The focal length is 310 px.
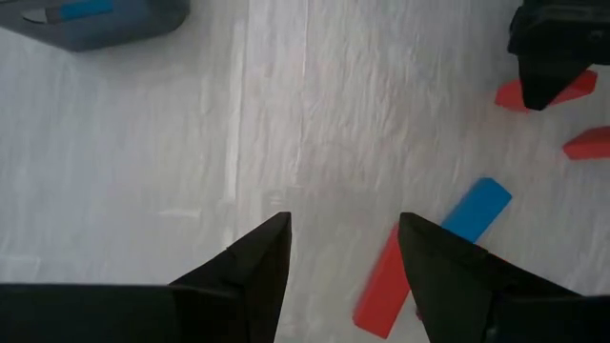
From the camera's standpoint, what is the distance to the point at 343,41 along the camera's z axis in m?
0.27

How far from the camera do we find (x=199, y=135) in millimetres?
264

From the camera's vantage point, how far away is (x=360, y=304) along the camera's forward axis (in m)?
0.25

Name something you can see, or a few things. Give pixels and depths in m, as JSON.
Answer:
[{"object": "blue bar", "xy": [477, 211], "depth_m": 0.239}, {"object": "red bar", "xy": [382, 285], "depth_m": 0.244}]

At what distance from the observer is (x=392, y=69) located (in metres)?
0.26

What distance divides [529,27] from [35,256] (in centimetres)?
37.8

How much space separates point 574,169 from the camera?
25.8 cm

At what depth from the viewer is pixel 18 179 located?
26.5 cm

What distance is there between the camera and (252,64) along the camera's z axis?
0.27 metres

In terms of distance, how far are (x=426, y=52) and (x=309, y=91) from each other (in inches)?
4.18

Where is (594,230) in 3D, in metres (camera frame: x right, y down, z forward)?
(0.240, 0.046, 0.256)

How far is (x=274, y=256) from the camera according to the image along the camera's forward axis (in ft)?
0.27

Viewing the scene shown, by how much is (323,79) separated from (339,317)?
0.20 meters

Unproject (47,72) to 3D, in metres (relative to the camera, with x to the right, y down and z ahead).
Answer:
(-0.229, -0.090, 0.268)

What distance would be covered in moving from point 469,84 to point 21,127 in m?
0.39
